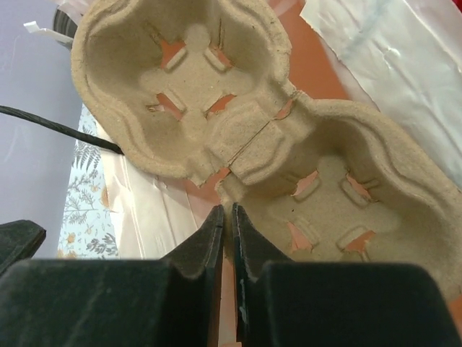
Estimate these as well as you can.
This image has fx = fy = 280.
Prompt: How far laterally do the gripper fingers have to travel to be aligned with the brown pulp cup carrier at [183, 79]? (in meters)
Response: left: 0.028

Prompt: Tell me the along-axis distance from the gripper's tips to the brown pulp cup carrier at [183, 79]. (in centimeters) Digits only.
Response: 7.5

